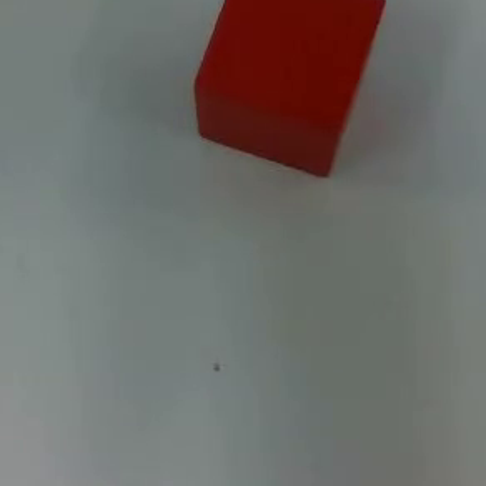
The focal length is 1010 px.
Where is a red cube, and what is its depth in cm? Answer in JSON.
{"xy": [287, 64], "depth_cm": 32.2}
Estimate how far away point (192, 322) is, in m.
0.355
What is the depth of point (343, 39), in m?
0.323
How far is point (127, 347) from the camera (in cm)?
35.3
